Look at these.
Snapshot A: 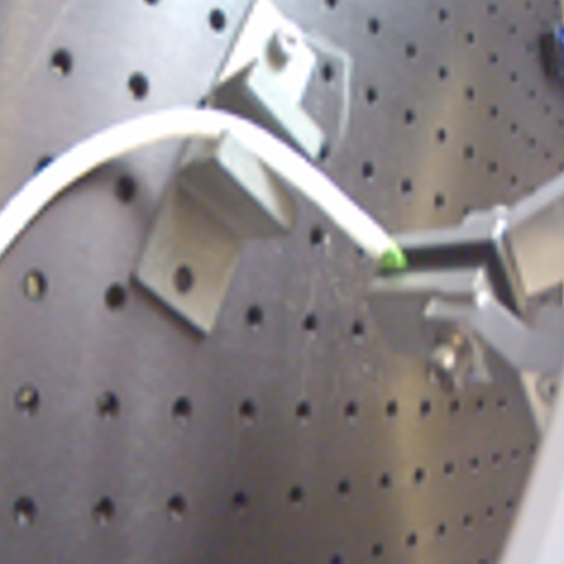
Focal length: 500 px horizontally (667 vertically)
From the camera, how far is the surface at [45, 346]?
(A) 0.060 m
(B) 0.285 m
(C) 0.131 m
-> (C)
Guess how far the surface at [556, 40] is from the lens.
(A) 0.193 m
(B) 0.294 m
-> (B)
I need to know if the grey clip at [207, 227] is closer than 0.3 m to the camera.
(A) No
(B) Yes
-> (B)
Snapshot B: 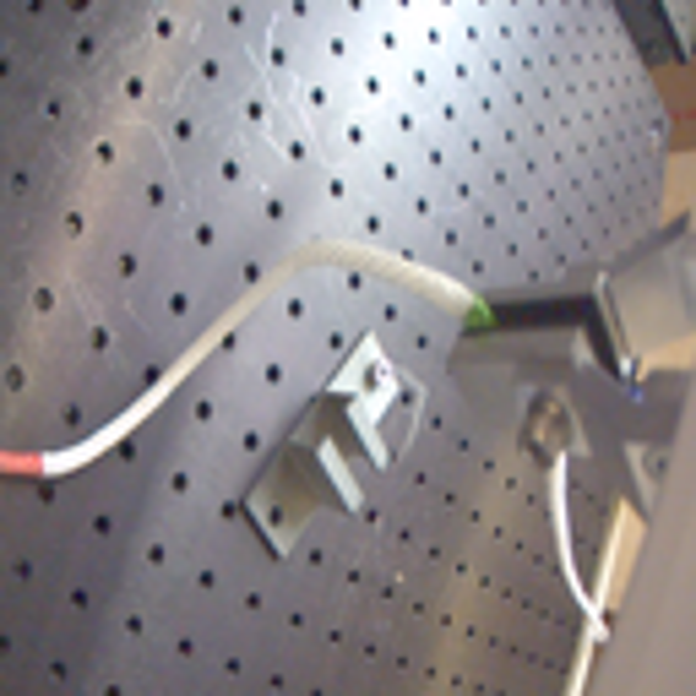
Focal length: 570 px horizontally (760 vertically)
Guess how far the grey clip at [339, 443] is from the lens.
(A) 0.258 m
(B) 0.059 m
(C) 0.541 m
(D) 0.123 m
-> (A)
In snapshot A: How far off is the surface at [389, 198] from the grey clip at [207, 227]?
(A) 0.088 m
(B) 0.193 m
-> (A)
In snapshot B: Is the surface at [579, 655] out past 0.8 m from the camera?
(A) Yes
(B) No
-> (B)
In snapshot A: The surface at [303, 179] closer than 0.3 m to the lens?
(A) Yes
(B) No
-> (A)
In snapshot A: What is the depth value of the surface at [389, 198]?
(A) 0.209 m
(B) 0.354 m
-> (A)
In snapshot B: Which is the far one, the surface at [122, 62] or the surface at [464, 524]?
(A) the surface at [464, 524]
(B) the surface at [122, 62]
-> (A)
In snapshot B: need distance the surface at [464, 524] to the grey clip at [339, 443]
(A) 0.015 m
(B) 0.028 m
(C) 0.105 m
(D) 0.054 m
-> (C)
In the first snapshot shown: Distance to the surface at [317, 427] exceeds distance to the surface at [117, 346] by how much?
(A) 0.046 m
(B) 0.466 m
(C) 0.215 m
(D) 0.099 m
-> (A)
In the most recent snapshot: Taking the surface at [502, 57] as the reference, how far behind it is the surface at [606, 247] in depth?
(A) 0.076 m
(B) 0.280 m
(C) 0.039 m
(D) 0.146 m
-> (A)
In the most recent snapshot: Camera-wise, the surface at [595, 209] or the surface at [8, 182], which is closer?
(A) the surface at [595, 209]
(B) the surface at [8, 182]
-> (B)
